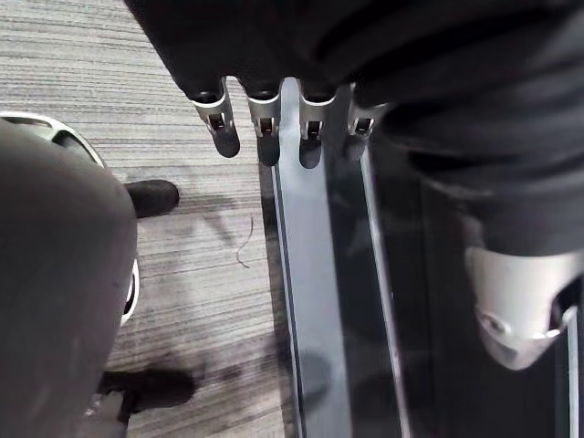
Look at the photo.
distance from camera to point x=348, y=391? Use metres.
0.54 metres
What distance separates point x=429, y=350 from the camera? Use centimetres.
62 centimetres
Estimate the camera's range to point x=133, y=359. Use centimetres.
53 centimetres
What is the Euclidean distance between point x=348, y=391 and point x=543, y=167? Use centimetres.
58 centimetres
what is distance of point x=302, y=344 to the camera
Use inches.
20 inches
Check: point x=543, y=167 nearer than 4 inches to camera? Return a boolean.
True
